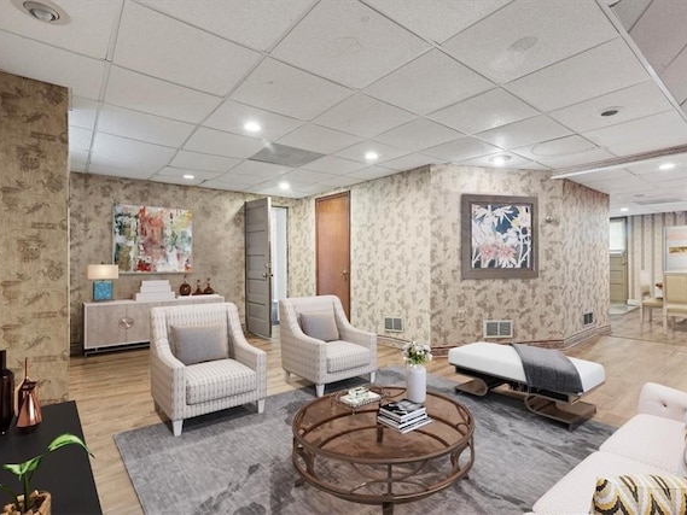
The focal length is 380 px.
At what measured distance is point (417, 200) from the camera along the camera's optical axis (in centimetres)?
528

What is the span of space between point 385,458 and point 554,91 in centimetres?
282

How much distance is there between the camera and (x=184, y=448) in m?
2.66

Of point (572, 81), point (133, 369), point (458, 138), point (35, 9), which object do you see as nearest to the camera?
point (35, 9)

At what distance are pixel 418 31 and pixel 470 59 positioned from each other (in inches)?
18.8

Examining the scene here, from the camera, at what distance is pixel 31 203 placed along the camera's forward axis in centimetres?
282

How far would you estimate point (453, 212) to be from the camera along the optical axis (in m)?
5.19

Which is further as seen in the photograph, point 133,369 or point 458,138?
point 133,369

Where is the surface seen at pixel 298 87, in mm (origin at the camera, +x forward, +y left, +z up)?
(2827, 326, 1261)

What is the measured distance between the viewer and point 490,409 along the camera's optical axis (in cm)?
324

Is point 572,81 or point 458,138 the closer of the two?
point 572,81

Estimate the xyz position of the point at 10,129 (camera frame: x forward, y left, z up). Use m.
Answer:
(2.75, 2.31, 0.89)

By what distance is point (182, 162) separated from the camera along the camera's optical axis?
4.99 meters

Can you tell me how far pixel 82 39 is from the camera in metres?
2.27

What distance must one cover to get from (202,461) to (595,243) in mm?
6711

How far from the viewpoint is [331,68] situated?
100 inches

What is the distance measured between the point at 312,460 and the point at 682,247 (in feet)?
37.0

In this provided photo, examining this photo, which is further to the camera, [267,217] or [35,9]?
[267,217]

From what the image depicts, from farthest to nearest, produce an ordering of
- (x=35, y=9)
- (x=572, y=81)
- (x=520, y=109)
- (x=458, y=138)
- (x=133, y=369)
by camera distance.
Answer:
(x=133, y=369), (x=458, y=138), (x=520, y=109), (x=572, y=81), (x=35, y=9)

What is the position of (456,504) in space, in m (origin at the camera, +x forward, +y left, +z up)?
(1.99, -0.61, -1.31)

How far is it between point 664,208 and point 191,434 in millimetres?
10748

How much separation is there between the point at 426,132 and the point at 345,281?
10.8ft

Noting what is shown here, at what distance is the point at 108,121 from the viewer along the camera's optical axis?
140 inches
